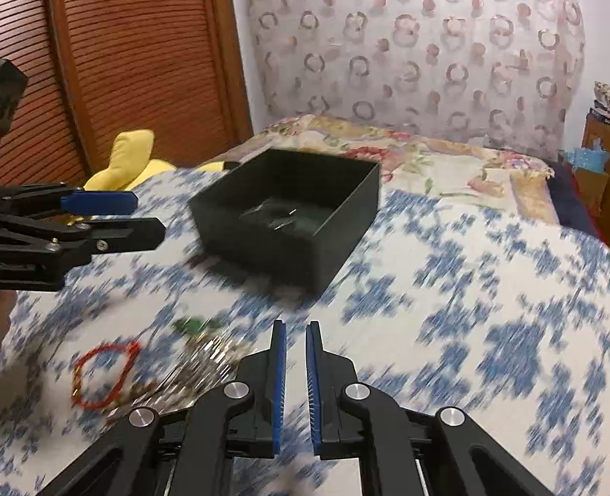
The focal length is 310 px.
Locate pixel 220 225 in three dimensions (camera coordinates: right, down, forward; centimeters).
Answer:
(-6.7, -1.8, 23.6)

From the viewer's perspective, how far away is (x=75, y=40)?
537 millimetres

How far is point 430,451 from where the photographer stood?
0.204ft

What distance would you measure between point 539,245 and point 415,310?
16.7 cm

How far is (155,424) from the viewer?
6.0 cm

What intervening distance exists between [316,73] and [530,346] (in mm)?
2163

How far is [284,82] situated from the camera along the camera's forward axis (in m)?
2.026

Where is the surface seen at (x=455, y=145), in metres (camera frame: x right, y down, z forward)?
(0.661, -0.450, 1.172)

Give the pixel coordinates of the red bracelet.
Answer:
(104, 375)

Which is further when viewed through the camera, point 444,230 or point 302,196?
point 302,196

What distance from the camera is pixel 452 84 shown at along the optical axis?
5.167 ft

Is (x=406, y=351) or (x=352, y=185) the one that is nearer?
(x=406, y=351)

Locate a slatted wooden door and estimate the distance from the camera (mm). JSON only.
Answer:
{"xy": [74, 45], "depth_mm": 544}

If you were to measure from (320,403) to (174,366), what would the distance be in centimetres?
14.9

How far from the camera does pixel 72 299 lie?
24.6 cm

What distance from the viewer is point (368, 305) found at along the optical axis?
214 mm

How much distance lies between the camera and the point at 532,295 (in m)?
0.196

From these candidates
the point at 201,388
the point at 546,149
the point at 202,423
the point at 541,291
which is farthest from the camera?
the point at 546,149

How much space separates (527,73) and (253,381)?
7.033 ft
